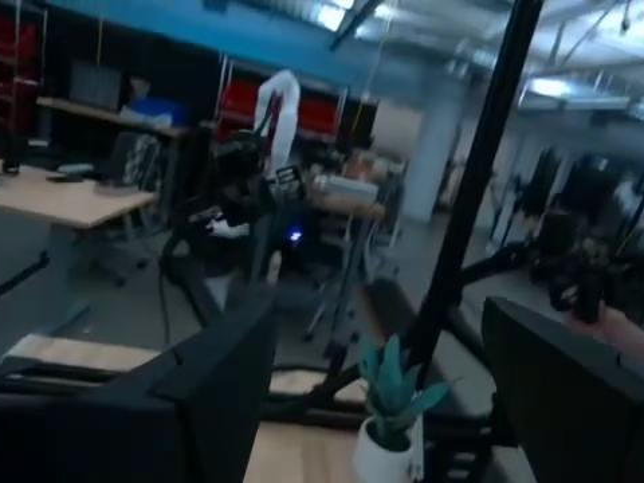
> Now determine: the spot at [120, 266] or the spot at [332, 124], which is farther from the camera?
the spot at [332, 124]
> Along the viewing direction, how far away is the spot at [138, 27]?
roughly 13.5 feet
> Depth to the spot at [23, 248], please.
roughly 10.3 feet
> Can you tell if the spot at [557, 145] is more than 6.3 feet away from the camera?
yes
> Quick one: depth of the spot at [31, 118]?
roughly 13.2 feet
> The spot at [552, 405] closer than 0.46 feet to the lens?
yes
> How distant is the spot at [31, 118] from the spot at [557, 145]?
roughly 16.9 feet
